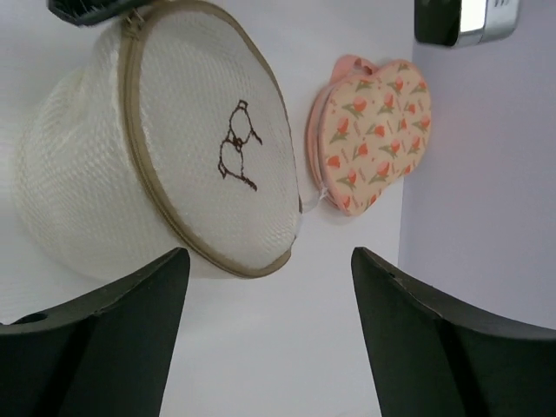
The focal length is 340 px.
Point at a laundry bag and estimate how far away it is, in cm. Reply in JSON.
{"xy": [157, 151], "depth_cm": 15.8}
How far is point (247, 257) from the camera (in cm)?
20.8
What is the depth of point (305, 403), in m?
0.471
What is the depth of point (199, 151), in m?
0.183
